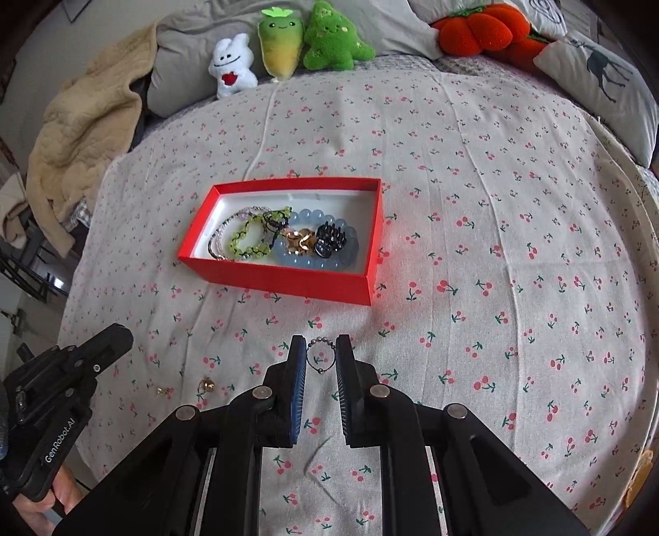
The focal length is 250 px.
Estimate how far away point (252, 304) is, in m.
0.24
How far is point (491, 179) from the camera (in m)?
0.23
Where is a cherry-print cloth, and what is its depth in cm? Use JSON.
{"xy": [515, 291], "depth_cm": 17.2}
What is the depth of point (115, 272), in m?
0.31
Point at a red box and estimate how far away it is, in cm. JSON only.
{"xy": [344, 287], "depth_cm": 18.6}
